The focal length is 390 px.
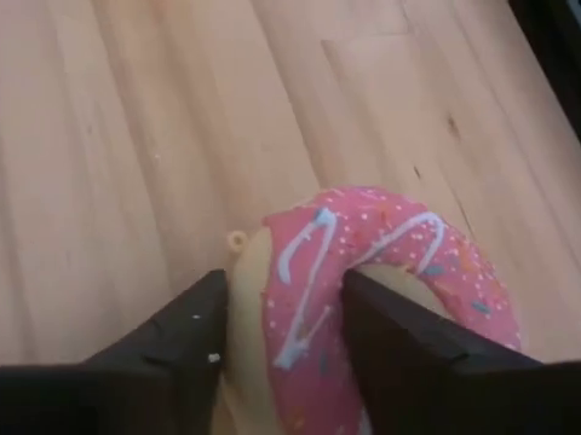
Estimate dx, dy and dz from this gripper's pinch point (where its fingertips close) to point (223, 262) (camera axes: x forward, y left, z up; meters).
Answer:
(0.010, 0.020, 0.005)

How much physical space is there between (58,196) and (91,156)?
0.051 feet

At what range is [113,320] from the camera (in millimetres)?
104

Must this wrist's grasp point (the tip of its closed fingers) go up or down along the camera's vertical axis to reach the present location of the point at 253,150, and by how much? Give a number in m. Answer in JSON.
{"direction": "up", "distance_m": 0.042}

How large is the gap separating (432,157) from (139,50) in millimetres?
115

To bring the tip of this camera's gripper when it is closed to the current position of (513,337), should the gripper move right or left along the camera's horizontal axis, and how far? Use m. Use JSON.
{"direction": "right", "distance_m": 0.058}

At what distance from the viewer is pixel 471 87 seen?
0.178 metres

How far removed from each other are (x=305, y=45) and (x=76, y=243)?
11.0cm

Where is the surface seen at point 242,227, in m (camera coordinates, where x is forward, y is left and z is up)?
(0.125, 0.015, -0.003)

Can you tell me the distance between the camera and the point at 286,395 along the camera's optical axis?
0.285ft

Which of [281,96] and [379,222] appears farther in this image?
[281,96]

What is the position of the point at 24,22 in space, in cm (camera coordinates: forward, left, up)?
(11.9, 8.6, 6.3)

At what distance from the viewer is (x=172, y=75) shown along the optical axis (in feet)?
0.432

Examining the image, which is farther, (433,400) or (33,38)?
(33,38)

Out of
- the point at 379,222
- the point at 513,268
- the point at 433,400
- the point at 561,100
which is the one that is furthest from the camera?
the point at 561,100

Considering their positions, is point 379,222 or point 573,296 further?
point 573,296

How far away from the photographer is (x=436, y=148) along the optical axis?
16.2cm

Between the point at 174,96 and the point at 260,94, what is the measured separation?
0.031 metres

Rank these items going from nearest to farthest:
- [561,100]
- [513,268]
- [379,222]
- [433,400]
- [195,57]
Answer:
[433,400] → [379,222] → [195,57] → [513,268] → [561,100]

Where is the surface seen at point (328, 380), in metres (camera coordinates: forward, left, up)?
(0.090, -0.008, -0.037)

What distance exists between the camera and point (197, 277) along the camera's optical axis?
11.6 centimetres

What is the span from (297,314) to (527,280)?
4.34 inches

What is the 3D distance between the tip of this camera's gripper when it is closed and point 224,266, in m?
0.023

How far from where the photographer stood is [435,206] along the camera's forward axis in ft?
0.502

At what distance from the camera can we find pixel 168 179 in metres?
0.121

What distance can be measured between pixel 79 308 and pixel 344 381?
0.072m

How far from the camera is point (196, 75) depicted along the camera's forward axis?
13.5 centimetres
